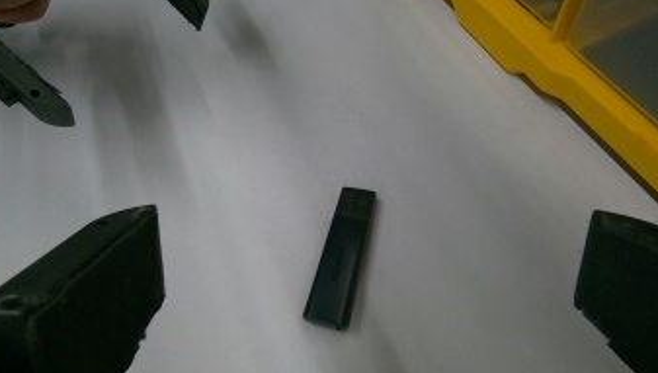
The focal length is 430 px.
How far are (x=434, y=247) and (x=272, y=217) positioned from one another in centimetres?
7.5

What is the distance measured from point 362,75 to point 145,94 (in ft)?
0.43

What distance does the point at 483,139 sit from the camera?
0.21 m

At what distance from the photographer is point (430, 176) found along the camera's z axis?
20.2 centimetres

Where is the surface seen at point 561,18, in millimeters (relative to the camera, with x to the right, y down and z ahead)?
(105, -76, 192)

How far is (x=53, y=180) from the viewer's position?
0.23m

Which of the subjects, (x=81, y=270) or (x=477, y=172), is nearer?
(x=81, y=270)

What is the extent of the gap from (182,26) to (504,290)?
0.835 feet

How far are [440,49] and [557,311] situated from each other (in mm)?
153

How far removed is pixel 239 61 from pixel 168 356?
17.1 centimetres

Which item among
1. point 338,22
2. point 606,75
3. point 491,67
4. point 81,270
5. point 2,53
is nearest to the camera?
point 81,270

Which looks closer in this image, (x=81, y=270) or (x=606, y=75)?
(x=81, y=270)

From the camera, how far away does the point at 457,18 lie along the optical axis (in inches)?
9.96

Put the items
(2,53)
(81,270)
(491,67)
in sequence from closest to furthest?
(81,270) < (2,53) < (491,67)

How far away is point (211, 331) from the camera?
0.576ft

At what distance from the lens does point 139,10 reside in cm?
30.1

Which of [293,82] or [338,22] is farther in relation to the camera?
[338,22]

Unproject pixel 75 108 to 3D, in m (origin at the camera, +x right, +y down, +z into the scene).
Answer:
(-0.155, -0.048, 0.256)

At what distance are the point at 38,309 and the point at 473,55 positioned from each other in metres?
0.24

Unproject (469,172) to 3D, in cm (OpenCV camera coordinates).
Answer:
(6.6, -0.6, 20.0)

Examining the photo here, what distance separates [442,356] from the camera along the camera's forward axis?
160mm

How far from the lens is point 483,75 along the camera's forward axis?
23.1 centimetres

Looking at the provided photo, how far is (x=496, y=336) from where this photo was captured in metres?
0.16
